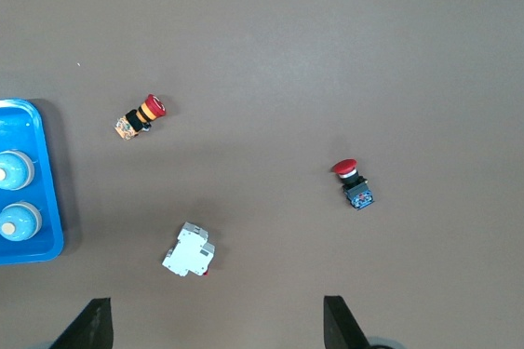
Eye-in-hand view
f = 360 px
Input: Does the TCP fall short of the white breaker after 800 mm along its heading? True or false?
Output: false
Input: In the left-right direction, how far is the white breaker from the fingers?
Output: About 64 mm left.
